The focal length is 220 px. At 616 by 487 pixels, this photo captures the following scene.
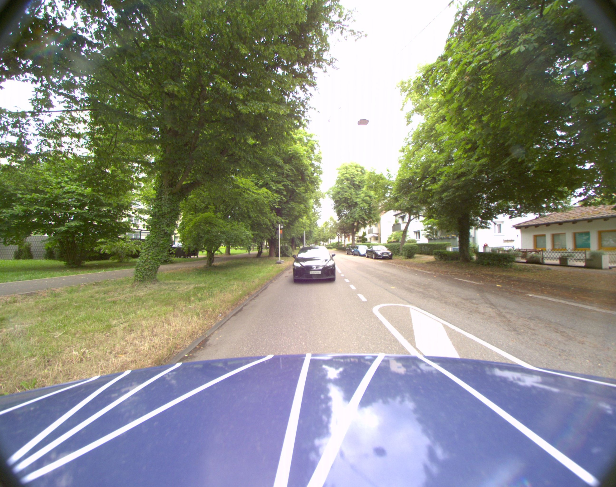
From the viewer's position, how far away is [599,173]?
8115mm

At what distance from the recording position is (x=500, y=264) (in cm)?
1130

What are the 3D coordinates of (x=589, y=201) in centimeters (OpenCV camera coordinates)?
(1280, -200, 987)

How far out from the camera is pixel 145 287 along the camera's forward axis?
6408 mm

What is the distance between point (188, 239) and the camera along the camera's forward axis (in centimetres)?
947

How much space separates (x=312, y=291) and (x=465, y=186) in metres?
8.22

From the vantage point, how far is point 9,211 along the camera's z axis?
1066cm

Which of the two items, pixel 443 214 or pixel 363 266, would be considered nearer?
pixel 443 214

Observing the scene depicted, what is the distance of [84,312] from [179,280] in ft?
14.8

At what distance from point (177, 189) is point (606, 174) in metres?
14.7

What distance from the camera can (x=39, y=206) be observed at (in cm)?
1051

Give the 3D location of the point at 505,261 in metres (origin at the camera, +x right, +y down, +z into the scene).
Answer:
(10.11, 0.81, 11.15)

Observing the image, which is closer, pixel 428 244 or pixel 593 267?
pixel 593 267

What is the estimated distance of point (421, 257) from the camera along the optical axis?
69.3 feet

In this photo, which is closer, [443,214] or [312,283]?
[312,283]

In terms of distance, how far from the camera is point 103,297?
235 inches

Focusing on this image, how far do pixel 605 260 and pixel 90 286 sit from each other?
22291mm

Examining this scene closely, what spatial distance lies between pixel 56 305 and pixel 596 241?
24480 mm

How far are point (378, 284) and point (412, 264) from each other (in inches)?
368

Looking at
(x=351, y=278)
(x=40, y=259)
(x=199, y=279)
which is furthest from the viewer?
(x=40, y=259)

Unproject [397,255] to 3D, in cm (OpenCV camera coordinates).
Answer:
(939, 97, 2288)

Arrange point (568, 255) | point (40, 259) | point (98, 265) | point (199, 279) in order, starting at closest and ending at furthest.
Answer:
point (199, 279)
point (568, 255)
point (98, 265)
point (40, 259)

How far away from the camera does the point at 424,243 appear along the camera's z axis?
25178 millimetres
